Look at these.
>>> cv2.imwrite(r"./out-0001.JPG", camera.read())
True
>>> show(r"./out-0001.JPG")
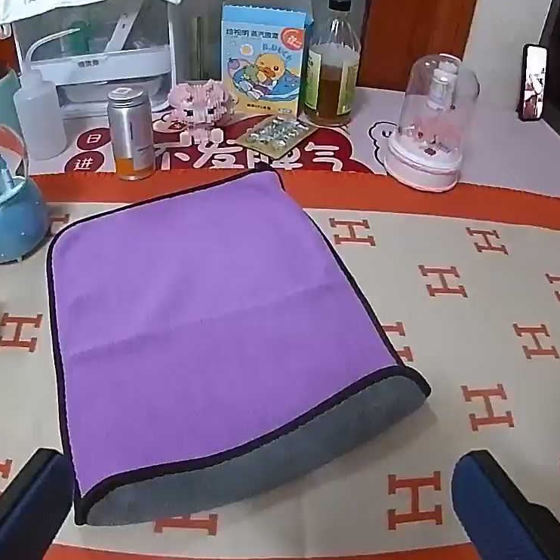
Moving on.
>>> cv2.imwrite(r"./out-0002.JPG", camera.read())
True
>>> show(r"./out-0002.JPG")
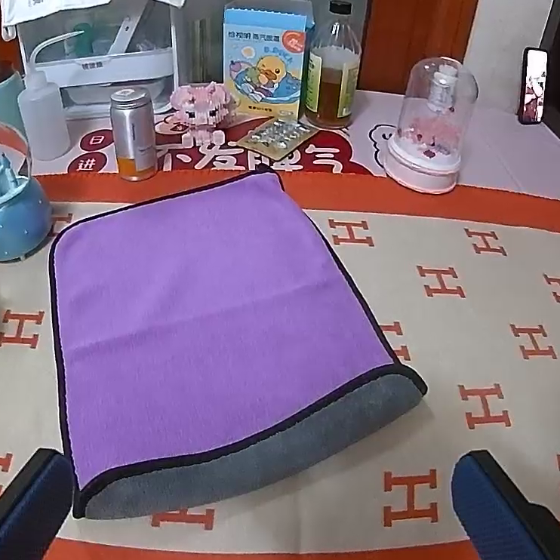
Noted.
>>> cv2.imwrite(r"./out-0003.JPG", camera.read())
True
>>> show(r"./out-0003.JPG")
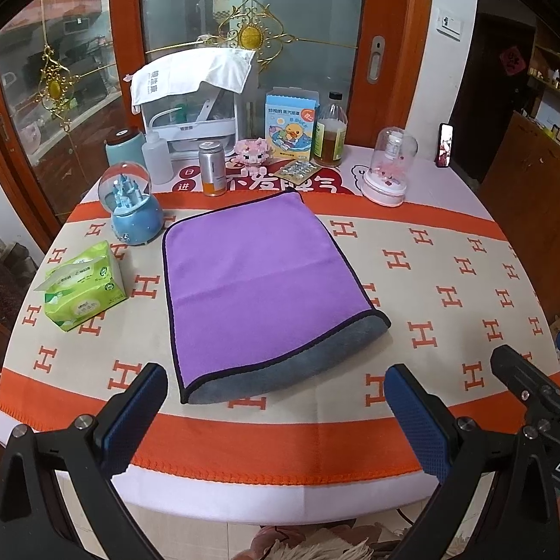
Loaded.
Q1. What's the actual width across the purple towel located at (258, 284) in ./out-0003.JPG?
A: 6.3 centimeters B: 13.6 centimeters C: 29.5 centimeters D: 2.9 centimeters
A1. C

